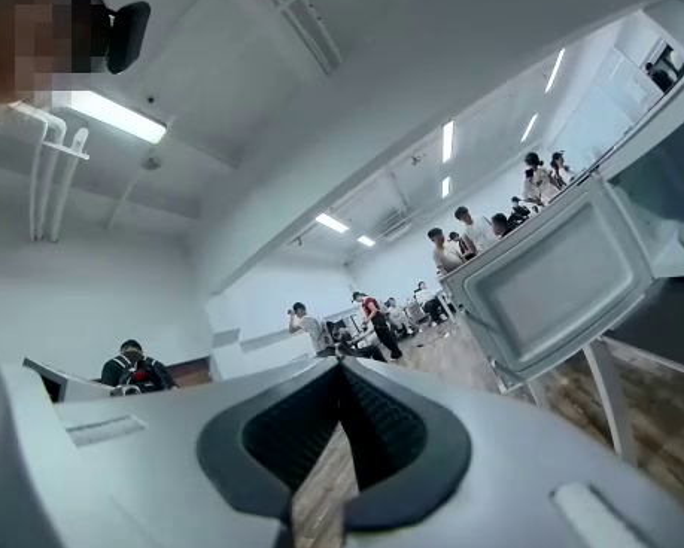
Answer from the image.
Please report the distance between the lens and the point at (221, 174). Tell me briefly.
It's 247 cm away.
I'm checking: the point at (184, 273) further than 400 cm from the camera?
No
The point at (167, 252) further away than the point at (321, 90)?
Yes
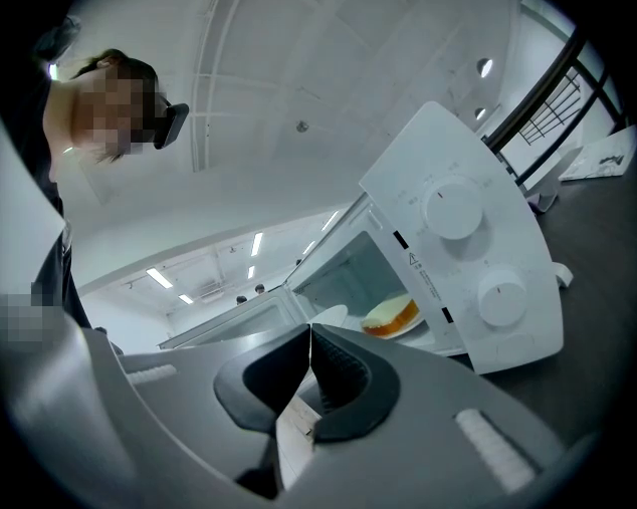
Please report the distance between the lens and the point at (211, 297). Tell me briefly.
It's 498 cm away.
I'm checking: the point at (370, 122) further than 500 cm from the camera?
No
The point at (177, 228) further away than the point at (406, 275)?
Yes
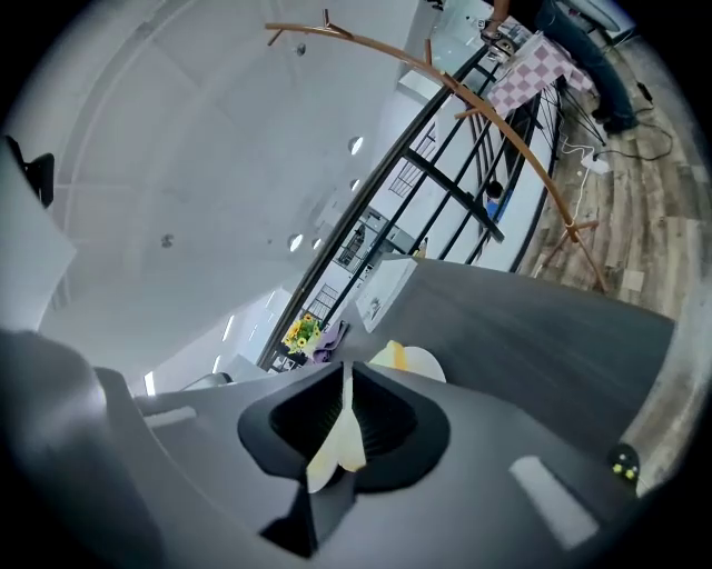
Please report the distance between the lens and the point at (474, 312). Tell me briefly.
It's 14 cm away.
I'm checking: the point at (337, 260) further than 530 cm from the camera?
Yes
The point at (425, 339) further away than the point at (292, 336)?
No
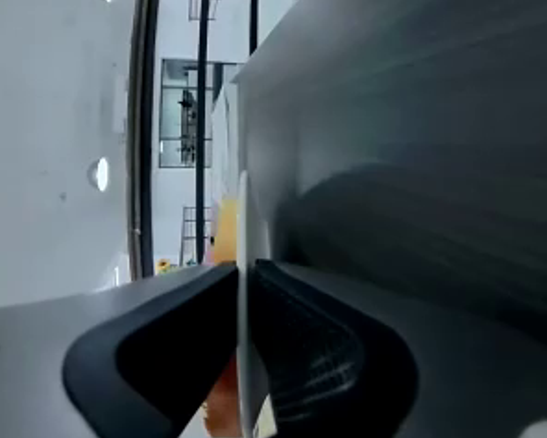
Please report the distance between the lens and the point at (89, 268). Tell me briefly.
It's 404 cm away.
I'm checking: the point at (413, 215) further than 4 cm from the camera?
Yes
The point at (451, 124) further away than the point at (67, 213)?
No
